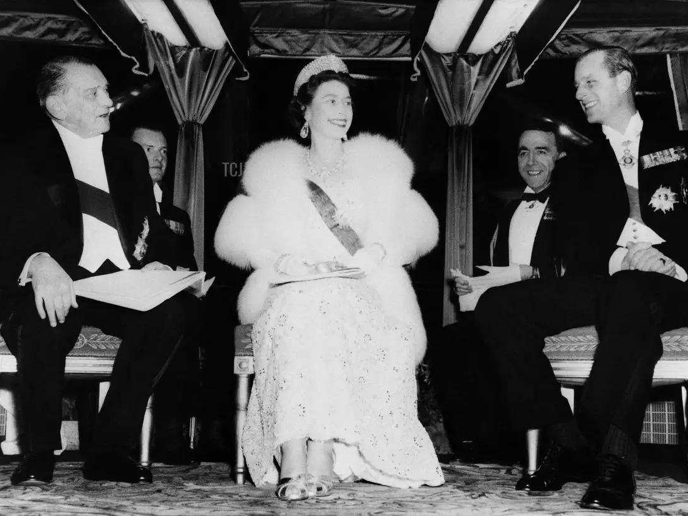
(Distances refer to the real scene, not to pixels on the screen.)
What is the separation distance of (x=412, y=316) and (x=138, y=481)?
4.17 feet

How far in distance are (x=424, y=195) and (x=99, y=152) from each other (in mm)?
2876

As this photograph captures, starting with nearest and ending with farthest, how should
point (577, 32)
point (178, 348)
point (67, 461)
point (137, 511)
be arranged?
point (137, 511) → point (178, 348) → point (67, 461) → point (577, 32)

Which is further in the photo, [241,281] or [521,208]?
[241,281]

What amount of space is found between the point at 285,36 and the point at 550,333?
330 cm

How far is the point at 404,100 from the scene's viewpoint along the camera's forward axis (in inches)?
231

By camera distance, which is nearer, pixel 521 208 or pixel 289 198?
pixel 289 198

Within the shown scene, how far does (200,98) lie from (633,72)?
3071mm

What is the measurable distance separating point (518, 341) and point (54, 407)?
6.09ft

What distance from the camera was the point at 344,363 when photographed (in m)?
2.84

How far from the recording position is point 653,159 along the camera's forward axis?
3250 millimetres

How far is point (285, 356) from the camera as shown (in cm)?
280

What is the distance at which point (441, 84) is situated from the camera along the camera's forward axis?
5.51 meters

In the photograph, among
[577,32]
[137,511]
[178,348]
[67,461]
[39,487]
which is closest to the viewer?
[137,511]

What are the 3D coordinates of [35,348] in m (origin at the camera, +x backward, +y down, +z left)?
(-2.99, 0.36, 1.23)

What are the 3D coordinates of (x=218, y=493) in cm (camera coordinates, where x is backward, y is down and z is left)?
(-281, 89, 47)

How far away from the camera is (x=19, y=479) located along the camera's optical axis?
2.83 metres

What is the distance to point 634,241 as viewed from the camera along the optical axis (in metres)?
3.23

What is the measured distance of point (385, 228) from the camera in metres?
3.15

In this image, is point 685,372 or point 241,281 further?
point 241,281

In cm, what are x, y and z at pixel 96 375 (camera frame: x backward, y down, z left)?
(-323, 50, 107)

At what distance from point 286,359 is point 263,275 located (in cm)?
47

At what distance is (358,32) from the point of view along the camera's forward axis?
5.41 meters
